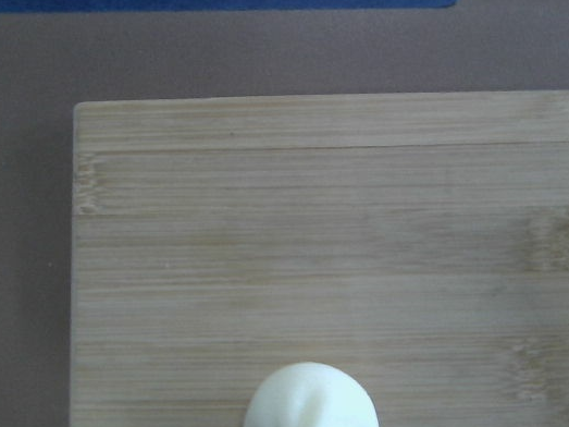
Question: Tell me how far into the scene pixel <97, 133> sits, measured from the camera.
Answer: approx. 18.0 cm

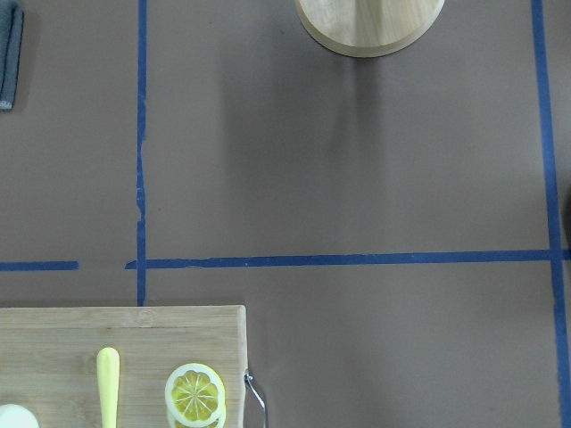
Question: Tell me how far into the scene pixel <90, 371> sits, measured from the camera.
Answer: approx. 41.4 cm

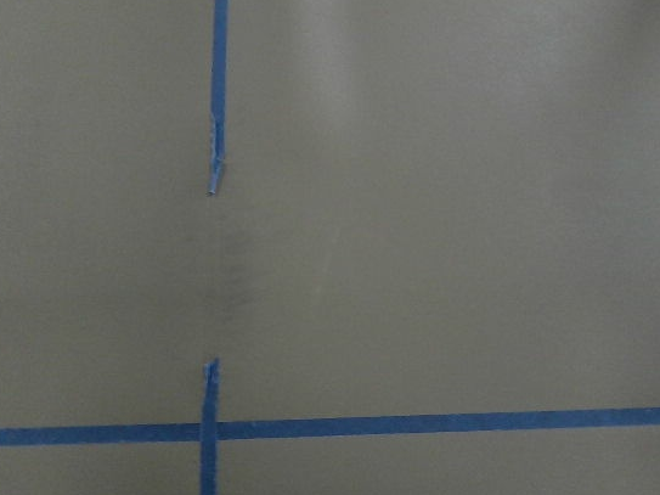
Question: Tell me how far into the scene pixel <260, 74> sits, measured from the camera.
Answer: approx. 39.1 cm

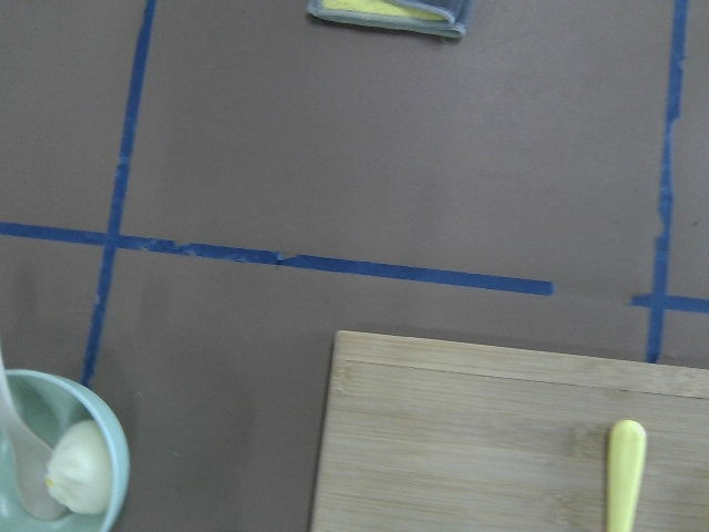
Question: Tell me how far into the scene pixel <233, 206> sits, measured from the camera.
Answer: approx. 37.9 cm

